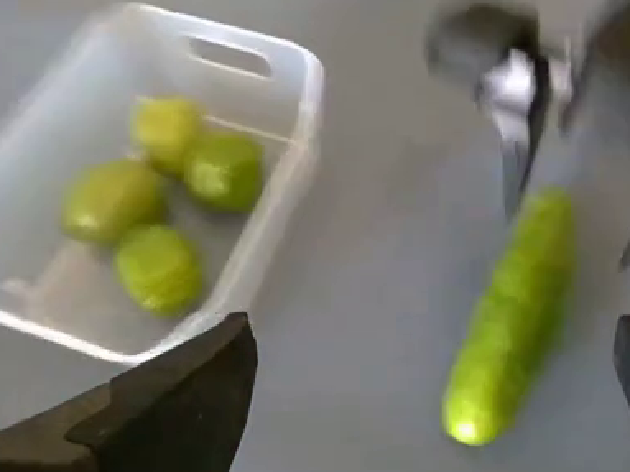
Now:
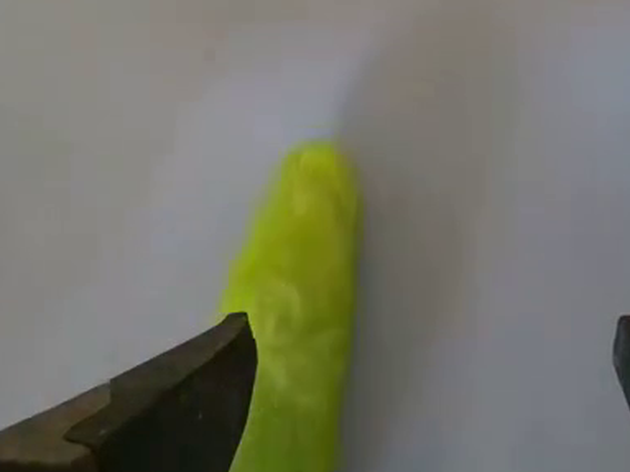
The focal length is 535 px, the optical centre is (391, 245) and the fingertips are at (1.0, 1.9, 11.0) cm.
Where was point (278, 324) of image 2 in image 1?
[500, 300]
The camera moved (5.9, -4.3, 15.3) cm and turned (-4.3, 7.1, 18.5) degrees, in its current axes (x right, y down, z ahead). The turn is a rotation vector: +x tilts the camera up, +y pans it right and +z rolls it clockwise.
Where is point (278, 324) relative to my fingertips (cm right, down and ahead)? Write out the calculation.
In image 1: (500, 300)
Lens distortion: small
Without the rotation = (500, 300) rotated by (4.3, -7.1, -18.5) degrees = (438, 234)
Shift in x = 438 - 278 = 160 px
Pixels from centre = 438 - 391 = 47 px
Depth = (focal length * move right - pixels from centre * move ahead) / shift = (535 * 5.9 - 47 * 15.3) / 160 = (3156.5 - 719.1) / 160 = 2437.4 / 160 = 15.2 cm
Right of the camera = (x - centre x) * depth / focal length = (278 - 391) * 15.2 / 535 = -3.2 cm
Down from the camera = (y - centre y) * depth / focal length = (324 - 245) * 15.2 / 535 = 2.2 cm
From the fingertips = (right, down, depth) - fingertips = (-3.2, 2.2, 15.2) - (1.0, 1.9, 11.0) = (-4.2, 0.3, 4.2) cm
Would the fingertips close on that exact spot? no
